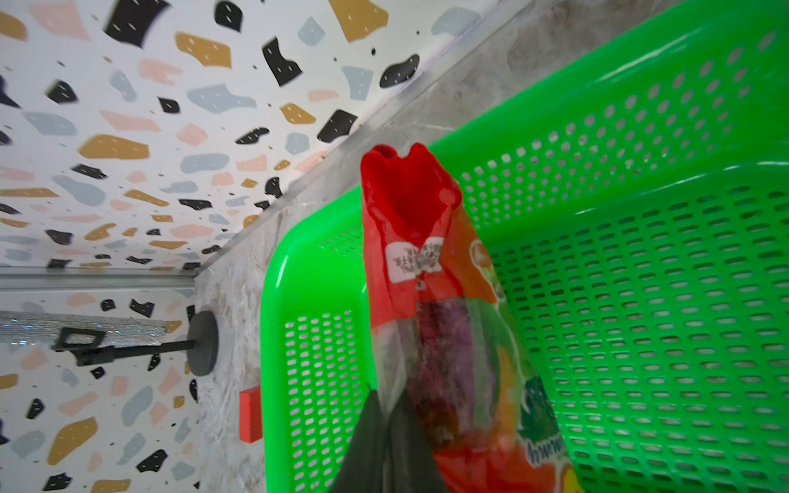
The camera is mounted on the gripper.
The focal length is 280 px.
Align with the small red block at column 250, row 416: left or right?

left

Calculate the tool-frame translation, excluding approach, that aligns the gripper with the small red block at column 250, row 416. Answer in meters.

left by 0.186, down by 0.267

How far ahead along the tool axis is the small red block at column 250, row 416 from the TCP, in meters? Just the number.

0.170

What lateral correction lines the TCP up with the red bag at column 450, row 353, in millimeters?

right by 18

